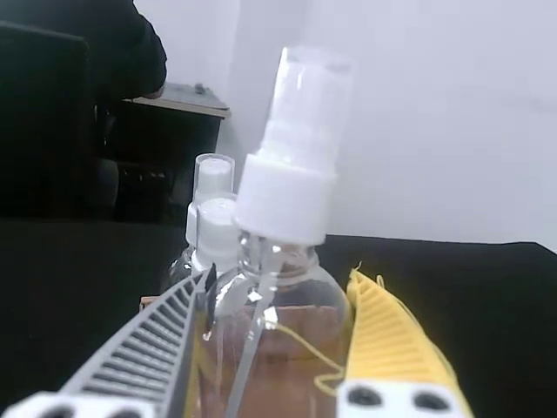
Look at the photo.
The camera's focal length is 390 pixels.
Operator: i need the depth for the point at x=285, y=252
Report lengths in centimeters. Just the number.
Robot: 9.9
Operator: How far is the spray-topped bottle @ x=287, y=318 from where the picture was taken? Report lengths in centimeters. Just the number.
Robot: 9.9
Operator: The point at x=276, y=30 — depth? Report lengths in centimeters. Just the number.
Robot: 124.5
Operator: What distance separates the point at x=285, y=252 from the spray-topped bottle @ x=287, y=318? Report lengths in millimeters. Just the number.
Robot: 16
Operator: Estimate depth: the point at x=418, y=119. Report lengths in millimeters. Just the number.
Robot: 870
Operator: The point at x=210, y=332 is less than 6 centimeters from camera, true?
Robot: no
